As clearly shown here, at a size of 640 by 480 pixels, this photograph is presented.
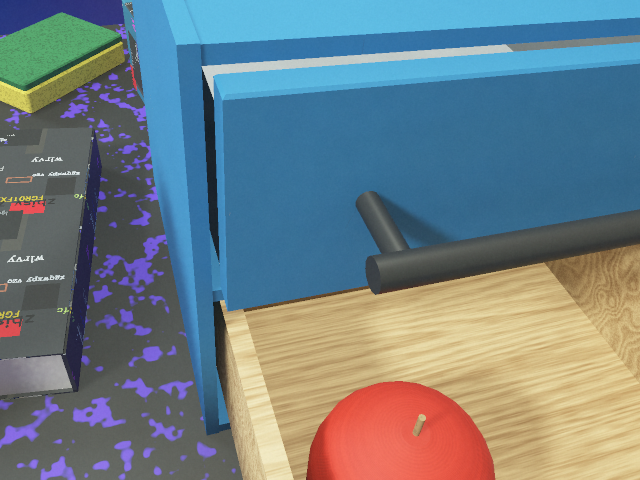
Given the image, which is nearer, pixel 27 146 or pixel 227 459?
pixel 227 459

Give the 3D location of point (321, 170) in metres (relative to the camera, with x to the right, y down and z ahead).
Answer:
(0.000, -0.020, 0.175)

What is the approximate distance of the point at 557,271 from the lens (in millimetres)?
359

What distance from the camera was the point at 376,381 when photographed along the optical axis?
29.8 centimetres

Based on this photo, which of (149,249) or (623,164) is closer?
(623,164)

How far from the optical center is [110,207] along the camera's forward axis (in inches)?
15.12

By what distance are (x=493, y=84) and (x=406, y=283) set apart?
0.204 ft

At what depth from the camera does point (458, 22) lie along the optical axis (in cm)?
17.4

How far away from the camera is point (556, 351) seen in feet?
1.054

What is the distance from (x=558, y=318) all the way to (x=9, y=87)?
40.2 cm

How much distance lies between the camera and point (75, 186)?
13.71 inches

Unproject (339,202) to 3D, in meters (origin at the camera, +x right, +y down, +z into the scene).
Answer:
(0.006, -0.011, 0.186)

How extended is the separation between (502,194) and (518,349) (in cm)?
14.0

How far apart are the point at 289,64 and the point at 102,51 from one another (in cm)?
22.9

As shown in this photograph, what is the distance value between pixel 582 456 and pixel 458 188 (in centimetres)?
15.9

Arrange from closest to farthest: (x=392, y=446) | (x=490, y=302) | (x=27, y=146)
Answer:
1. (x=392, y=446)
2. (x=490, y=302)
3. (x=27, y=146)

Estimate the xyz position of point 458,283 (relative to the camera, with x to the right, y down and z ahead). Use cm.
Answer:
(8.0, 2.5, 35.1)

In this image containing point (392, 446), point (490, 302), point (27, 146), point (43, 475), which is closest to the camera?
point (392, 446)

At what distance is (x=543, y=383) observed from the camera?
1.003 ft

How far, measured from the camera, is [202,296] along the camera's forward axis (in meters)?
0.213

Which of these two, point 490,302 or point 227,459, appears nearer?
point 227,459

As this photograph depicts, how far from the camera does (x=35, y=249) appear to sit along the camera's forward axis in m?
0.310

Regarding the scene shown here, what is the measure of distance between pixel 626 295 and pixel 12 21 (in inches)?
83.31
